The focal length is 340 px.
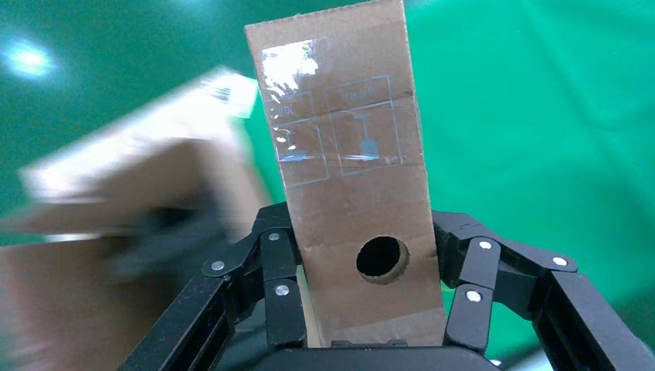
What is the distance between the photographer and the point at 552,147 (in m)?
0.535

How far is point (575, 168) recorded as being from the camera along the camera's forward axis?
53.0 centimetres

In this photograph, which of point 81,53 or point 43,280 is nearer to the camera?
point 43,280

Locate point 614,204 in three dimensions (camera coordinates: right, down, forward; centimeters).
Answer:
(44.7, 2.3, 52.0)

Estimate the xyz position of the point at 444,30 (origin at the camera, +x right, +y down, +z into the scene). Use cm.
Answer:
(19.2, -26.4, 55.3)

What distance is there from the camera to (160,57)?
583 mm

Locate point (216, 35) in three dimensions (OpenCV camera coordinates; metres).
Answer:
(-0.193, -0.267, 0.577)

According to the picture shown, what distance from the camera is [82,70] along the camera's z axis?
59.2 cm

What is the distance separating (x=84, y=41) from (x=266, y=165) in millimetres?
400

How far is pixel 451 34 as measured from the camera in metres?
0.553

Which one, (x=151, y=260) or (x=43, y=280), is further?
(x=151, y=260)

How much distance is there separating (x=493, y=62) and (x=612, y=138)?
221mm

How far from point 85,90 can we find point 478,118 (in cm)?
68.1

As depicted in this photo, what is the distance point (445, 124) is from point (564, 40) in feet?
0.763

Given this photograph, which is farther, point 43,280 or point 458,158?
point 458,158

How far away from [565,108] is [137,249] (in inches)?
28.24

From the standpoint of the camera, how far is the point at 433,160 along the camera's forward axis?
1.805 ft

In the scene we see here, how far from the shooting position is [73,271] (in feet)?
1.375

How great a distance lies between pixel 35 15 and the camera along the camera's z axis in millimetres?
598

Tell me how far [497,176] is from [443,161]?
0.089 meters

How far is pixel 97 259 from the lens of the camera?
0.461m
